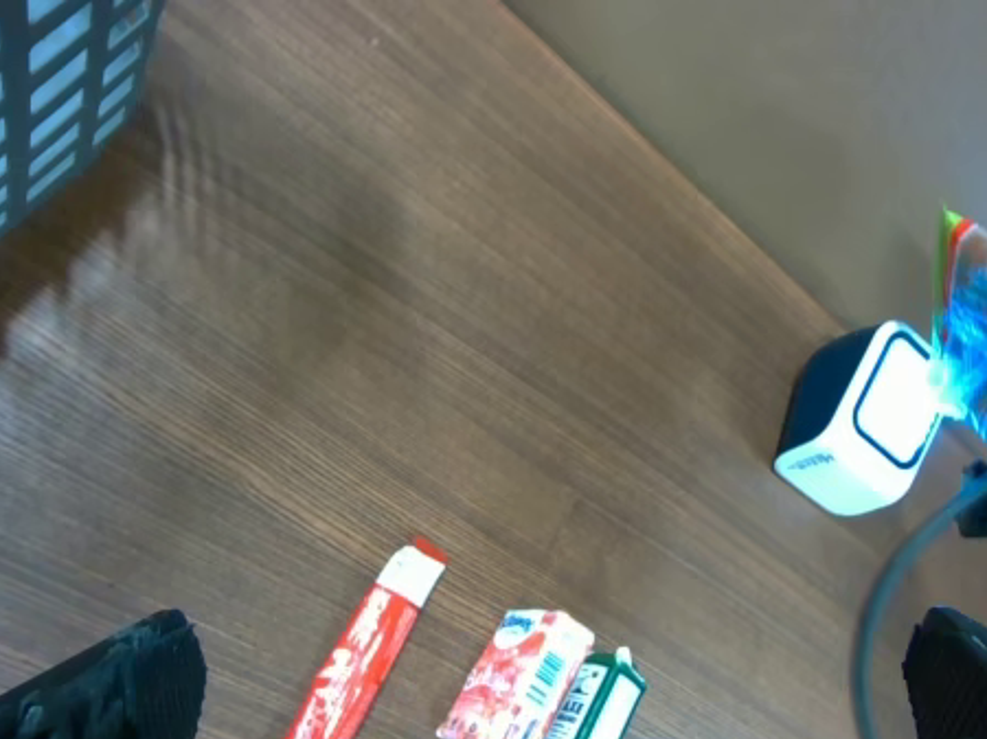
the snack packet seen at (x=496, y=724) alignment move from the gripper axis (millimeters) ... left: 27, then down: 201
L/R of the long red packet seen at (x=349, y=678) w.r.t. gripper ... left
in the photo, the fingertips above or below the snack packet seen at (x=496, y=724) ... above
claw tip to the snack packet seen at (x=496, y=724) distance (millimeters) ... 253
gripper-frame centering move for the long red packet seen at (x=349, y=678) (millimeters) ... left: 96, then down: 189
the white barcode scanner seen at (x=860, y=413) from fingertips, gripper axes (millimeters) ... right: 207, then down: 153, then forward: 363
